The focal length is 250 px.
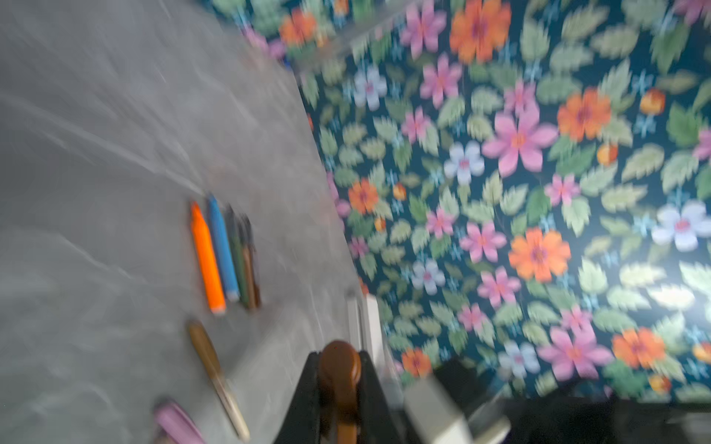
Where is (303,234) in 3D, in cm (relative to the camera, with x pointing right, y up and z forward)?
(-7.7, -1.7, 49.8)

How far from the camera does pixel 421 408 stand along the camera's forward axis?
0.462 feet

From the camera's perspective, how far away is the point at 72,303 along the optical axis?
186mm

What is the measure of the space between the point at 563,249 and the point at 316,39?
757 millimetres

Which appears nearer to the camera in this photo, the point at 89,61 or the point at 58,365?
the point at 58,365

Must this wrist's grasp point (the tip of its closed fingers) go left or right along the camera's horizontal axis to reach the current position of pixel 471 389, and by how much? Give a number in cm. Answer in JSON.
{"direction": "right", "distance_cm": 7.4}

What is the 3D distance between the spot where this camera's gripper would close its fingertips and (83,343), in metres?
0.215

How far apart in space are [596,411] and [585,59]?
0.638 metres

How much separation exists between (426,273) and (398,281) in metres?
0.085

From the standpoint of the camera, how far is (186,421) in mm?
223

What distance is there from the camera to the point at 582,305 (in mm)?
585

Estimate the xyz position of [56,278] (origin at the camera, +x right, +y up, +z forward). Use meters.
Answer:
(-0.209, -0.037, 0.181)

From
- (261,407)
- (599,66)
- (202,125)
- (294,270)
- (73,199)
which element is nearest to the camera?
(73,199)

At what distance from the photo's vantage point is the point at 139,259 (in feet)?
0.759

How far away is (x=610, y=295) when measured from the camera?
22.14 inches

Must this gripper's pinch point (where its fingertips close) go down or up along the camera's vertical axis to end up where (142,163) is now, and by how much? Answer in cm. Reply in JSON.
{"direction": "up", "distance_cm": 11.0}

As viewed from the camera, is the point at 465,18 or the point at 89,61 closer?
the point at 89,61

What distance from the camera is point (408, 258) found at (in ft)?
2.347

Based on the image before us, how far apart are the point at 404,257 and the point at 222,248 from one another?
0.534 metres

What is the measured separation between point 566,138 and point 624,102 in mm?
101

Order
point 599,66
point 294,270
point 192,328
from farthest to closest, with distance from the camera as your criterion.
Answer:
point 599,66
point 294,270
point 192,328

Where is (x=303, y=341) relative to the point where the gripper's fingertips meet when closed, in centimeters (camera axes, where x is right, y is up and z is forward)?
(-6.2, -13.3, 32.4)

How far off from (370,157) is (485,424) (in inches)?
24.30

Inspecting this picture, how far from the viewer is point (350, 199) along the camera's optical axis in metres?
0.737

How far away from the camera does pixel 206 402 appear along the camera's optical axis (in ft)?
0.829

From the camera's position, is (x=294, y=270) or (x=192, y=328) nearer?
(x=192, y=328)

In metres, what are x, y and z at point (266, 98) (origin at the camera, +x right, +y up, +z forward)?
(-0.152, 0.240, 0.503)
